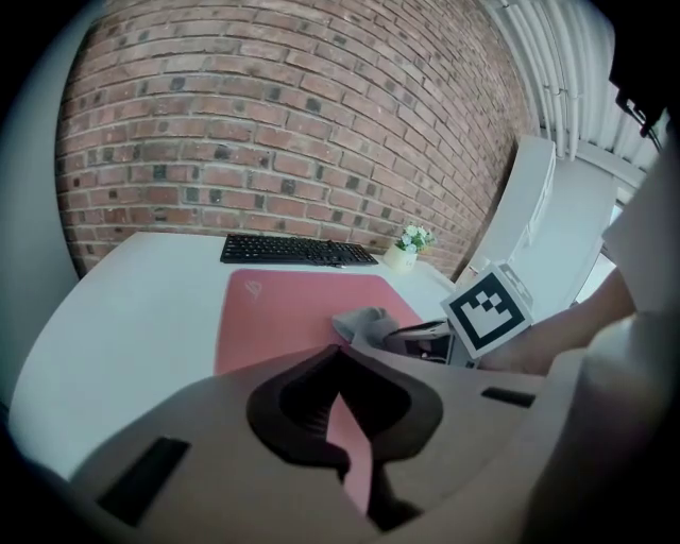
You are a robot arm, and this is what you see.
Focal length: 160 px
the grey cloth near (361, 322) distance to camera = 0.241 m
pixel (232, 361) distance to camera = 0.157 m
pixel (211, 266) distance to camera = 0.283 m
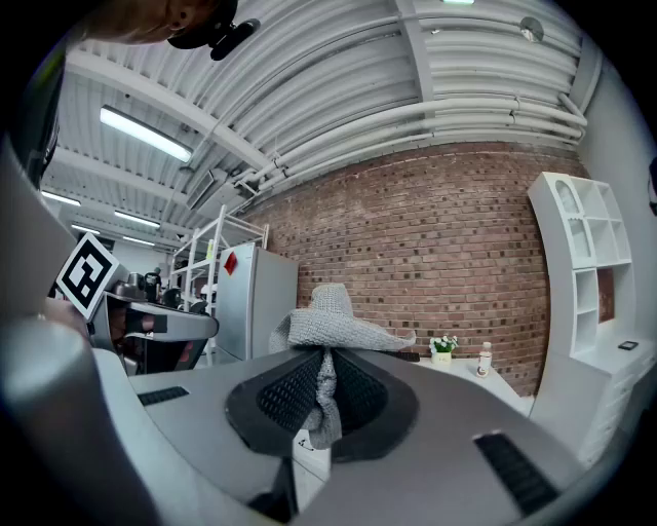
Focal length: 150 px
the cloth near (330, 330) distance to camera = 0.100 m
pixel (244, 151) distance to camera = 1.418 m
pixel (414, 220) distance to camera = 1.106 m
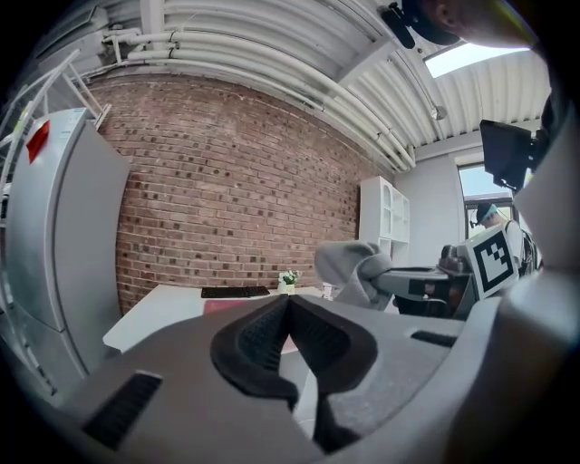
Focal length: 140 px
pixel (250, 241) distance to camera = 0.970 m
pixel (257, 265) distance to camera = 0.990 m
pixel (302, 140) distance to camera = 1.196 m
